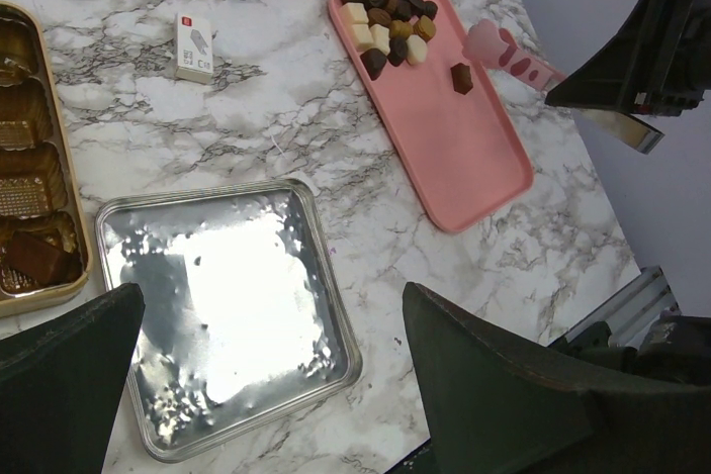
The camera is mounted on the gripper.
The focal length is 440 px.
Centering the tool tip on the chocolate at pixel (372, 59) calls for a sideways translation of 3.9 inches right.
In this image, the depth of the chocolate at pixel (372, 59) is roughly 18.7 inches.
